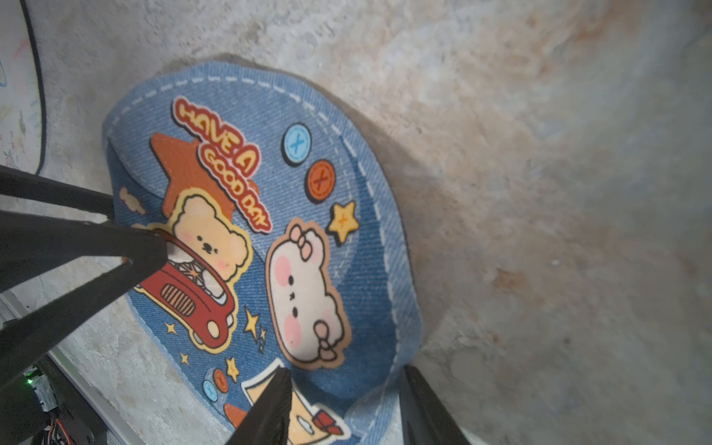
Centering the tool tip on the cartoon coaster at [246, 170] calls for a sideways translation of 4.2 centimeters left.
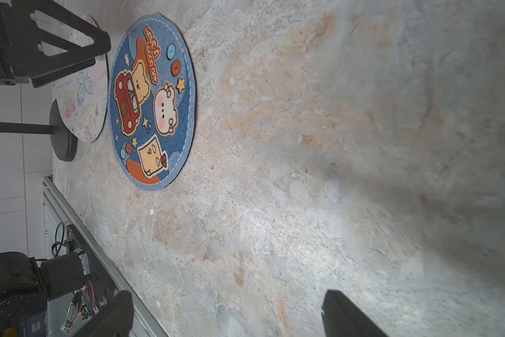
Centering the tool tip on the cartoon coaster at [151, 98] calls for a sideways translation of 9.2 centimeters left.
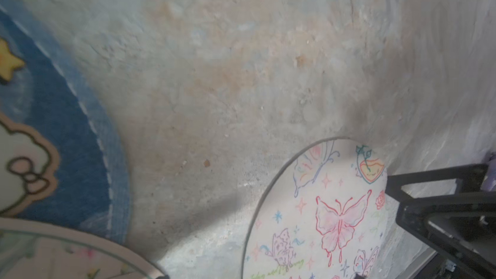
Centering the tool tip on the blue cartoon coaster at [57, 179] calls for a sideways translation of 8.4 centimeters left.
